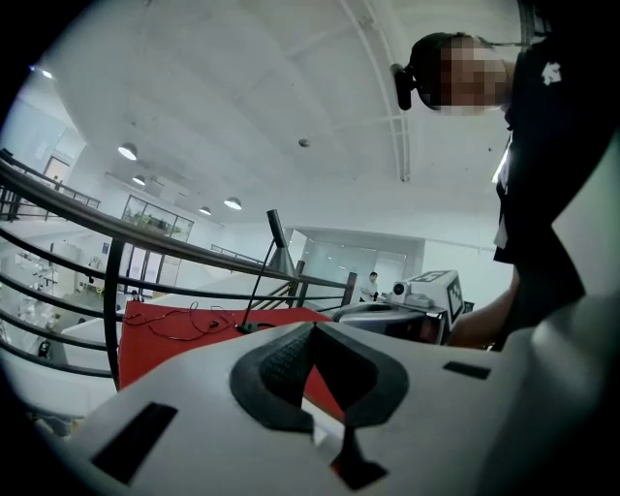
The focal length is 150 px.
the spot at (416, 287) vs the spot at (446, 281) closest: the spot at (446, 281)
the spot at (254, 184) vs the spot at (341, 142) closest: the spot at (341, 142)
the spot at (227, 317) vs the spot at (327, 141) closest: the spot at (227, 317)
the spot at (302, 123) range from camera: 7.4 feet
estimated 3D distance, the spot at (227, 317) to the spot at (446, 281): 2.5 feet
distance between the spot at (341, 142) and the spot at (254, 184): 10.9 feet
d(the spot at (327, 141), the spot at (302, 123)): 2.0 feet
